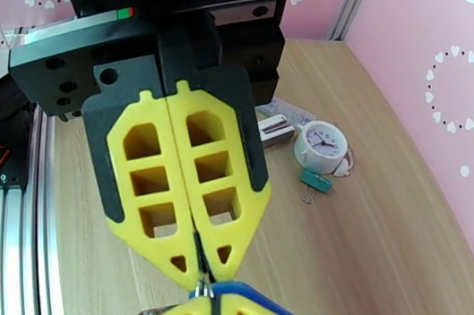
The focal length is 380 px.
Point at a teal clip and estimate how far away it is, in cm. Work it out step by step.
Location: (314, 183)
Edge pixels: (301, 174), (330, 188)
Size in the image = √((330 - 301)² + (188 - 174)²) = 32 px
Actual size ≈ 5.4 cm
Depth = focal length × actual size / size in the image = 380 × 5.4 / 32 = 64.1 cm
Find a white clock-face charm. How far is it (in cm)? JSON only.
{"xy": [320, 144], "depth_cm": 63.1}
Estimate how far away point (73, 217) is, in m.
0.49
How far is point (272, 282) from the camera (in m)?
0.48
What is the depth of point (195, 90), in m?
0.11
